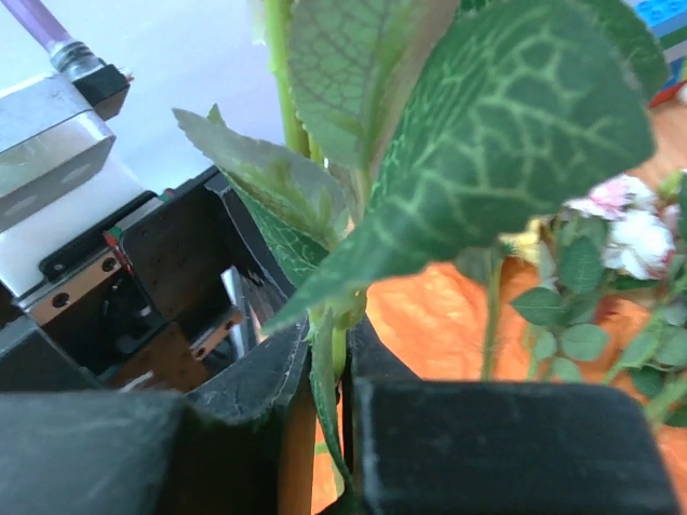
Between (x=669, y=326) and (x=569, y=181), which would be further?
(x=669, y=326)

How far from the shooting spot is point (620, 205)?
391 millimetres

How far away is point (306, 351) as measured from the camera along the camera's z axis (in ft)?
0.33

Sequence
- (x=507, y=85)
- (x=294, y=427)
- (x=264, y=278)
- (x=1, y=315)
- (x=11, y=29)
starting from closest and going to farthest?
(x=507, y=85)
(x=294, y=427)
(x=264, y=278)
(x=1, y=315)
(x=11, y=29)

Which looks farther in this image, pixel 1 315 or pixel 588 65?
pixel 1 315

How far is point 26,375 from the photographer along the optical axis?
0.478 feet

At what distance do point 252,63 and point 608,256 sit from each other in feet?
1.44

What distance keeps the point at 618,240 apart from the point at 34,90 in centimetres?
42.4

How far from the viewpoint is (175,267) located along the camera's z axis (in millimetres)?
191

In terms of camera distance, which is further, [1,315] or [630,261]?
[630,261]

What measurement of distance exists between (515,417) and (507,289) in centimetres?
45.6

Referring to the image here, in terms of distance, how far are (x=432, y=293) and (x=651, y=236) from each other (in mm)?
206

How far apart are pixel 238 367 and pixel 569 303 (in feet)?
1.19

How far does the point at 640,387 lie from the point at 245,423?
1.415 feet

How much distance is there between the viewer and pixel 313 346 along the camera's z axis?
102mm

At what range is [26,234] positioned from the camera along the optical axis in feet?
0.51

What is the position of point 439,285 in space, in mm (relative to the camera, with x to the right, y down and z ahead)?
(102, 30, 494)

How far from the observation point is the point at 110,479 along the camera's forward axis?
0.03 metres

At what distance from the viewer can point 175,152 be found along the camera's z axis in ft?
2.07

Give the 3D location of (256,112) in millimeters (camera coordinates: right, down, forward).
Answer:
(-114, -191, 610)

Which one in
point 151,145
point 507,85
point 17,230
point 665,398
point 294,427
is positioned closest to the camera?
point 507,85

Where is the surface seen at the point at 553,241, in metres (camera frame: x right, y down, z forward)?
(0.193, -0.015, 0.420)

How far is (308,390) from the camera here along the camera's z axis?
0.10 meters
